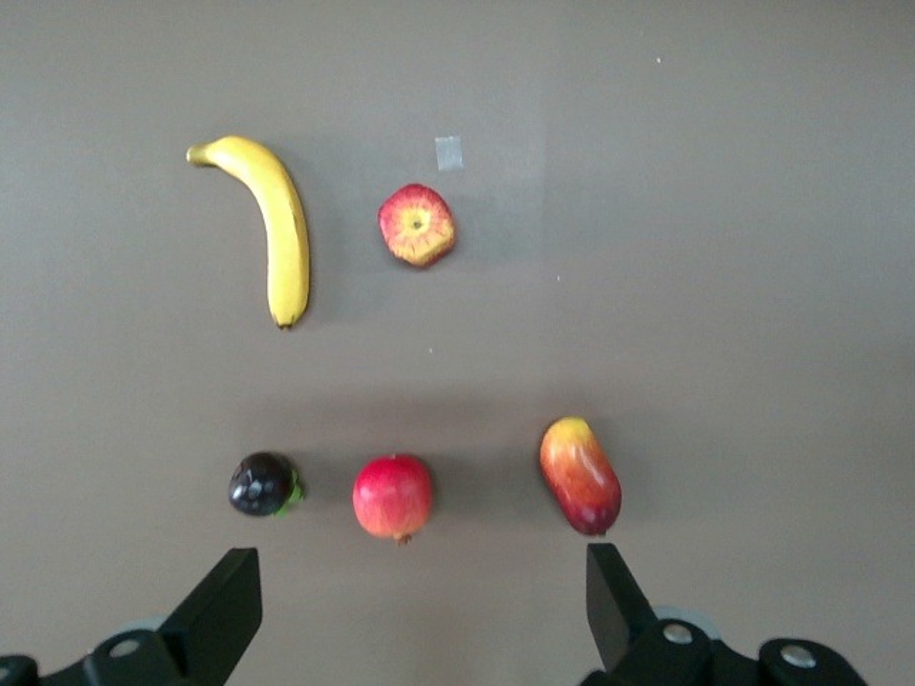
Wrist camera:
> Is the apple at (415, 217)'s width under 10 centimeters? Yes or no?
Yes.
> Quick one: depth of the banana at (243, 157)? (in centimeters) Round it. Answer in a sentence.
The banana at (243, 157) lies at roughly 51 centimeters from the camera.
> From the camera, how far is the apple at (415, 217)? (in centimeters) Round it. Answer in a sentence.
The apple at (415, 217) appears at a camera distance of 49 centimeters.
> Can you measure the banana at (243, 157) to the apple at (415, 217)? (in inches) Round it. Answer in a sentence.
The banana at (243, 157) and the apple at (415, 217) sit about 7 inches from each other.
